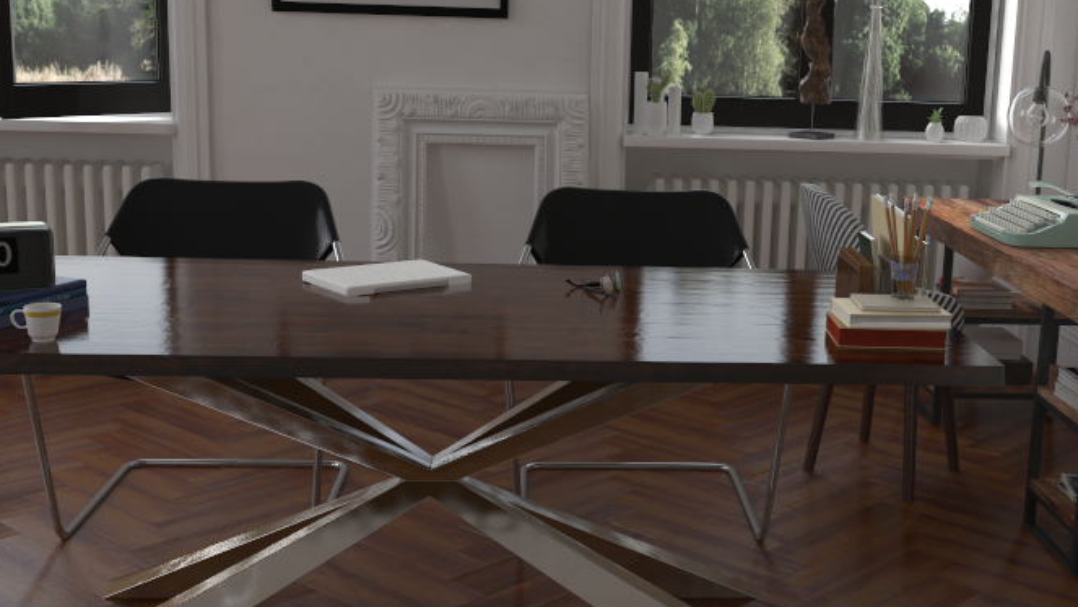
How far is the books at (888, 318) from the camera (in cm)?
291.0
